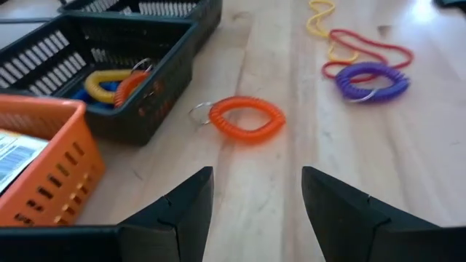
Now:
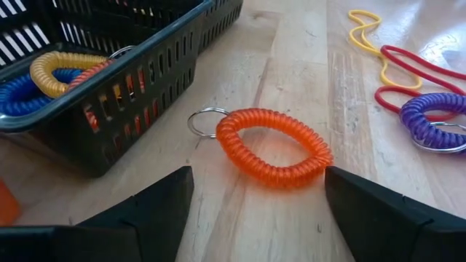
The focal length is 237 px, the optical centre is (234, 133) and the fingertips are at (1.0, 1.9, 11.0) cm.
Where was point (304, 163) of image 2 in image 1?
[268, 124]
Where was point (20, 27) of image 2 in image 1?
[67, 57]
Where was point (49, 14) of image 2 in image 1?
[84, 45]
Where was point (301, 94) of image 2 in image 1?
[268, 77]
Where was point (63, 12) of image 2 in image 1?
[94, 41]
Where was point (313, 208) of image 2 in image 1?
[275, 148]
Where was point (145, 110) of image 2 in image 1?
[165, 101]
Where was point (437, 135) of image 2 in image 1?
[354, 91]
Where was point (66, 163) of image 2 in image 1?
[125, 138]
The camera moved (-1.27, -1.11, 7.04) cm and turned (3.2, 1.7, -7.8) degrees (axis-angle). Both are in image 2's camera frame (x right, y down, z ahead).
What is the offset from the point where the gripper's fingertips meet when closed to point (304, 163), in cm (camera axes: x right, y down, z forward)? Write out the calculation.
Match in image 1: (268, 124)
Lens distortion: small
Without the rotation = (268, 124) rotated by (-3.2, -1.7, 7.8) degrees = (261, 141)
Disparity in x = 261 - 304 = -43 px
Pixels from centre = 261 - 234 = 27 px
Depth = (focal length · move right - pixels from centre · move ahead) / disparity = (237 · (-1.27) - 27 · 7.04) / (-43) = (-300.99 - 190.08) / (-43) = -491.07 / (-43) = 11.4 cm
Right of the camera = (x - centre x) · depth / focal length = (304 - 234) · 11.4 / 237 = 3.4 cm
Down from the camera = (y - centre y) · depth / focal length = (163 - 133) · 11.4 / 237 = 1.4 cm
Offset = (right, down, depth) - fingertips = (3.4, 1.4, 11.4) - (1.0, 1.9, 11.0) = (2.4, -0.5, 0.4) cm
Between the fingers? maybe
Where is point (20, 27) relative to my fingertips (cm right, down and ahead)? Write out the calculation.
Match in image 1: (67, 57)
Lens distortion: small
Without the rotation = (67, 57) rotated by (-3.2, -1.7, 7.8) degrees = (71, 48)
Disparity in x = 71 - 20 = 51 px
Pixels from centre = 71 - 234 = -163 px
Depth = (focal length · move right - pixels from centre · move ahead) / disparity = (237 · (-1.27) - (-163) · 7.04) / 51 = (-300.99 - (-1147.52)) / 51 = 846.53 / 51 = 16.6 cm
Right of the camera ≈ -15.2 cm
Down from the camera ≈ -7.5 cm
Offset = (right, down, depth) - fingertips = (-15.2, -7.5, 16.6) - (1.0, 1.9, 11.0) = (-16.2, -9.4, 5.6) cm
Between the fingers? no
